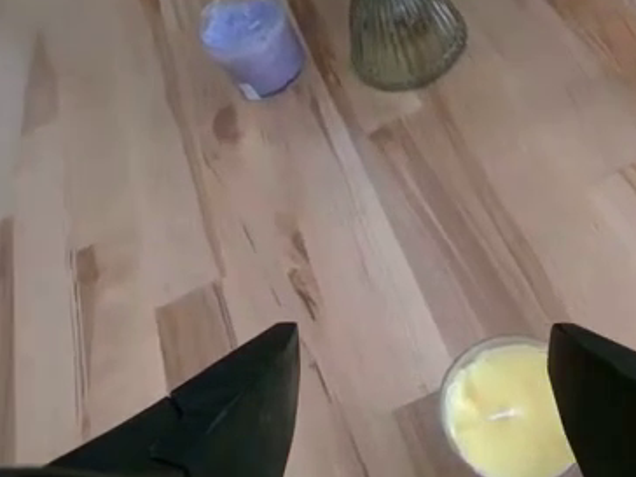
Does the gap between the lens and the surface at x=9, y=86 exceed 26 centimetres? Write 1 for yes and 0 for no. 1
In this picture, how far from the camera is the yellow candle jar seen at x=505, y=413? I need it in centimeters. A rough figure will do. 19
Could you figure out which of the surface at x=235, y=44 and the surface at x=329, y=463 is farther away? surface at x=235, y=44
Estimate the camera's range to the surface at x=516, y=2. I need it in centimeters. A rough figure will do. 31
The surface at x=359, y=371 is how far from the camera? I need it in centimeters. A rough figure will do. 25
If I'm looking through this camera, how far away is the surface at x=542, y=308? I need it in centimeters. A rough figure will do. 23
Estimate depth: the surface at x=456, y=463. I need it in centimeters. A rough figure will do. 22
